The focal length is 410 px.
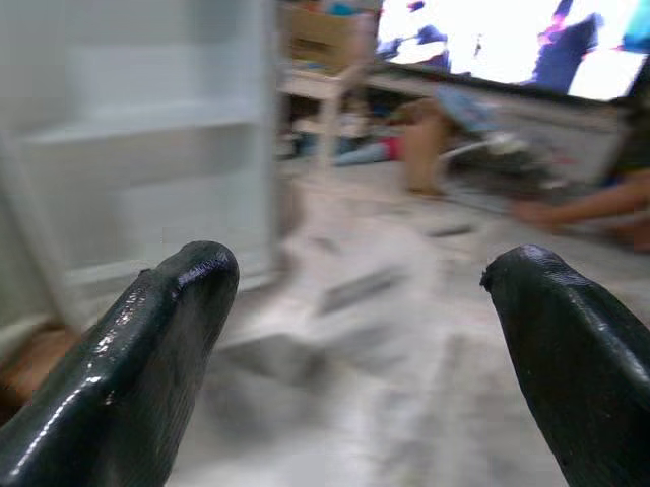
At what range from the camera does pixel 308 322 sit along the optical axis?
3.681 feet

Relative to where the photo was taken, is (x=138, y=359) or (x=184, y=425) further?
(x=184, y=425)

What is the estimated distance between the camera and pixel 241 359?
1.004 metres

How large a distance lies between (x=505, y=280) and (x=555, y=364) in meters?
0.023

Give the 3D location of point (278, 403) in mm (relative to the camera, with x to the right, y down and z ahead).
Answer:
(-103, 371, 921)

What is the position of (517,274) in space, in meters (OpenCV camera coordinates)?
(0.042, 0.008, 0.090)

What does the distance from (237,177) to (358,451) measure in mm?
616

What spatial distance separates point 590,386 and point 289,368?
3.213ft

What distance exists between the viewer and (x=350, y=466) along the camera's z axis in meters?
0.834

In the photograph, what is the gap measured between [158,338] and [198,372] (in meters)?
0.030

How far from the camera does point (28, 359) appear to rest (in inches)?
30.66

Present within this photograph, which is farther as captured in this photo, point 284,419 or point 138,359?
point 284,419

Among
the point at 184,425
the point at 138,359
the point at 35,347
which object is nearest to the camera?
the point at 138,359

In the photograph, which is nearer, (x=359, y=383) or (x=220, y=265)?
(x=220, y=265)

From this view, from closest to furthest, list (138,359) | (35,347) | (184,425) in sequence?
(138,359) → (184,425) → (35,347)

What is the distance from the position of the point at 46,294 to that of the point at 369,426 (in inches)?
27.56

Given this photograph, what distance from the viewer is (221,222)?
0.861 m

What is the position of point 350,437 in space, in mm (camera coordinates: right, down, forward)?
(55, 426, 874)

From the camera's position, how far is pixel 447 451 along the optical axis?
0.869 meters

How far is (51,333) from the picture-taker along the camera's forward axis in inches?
32.11

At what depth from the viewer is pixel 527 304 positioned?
8.4 cm

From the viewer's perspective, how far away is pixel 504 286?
9.5cm
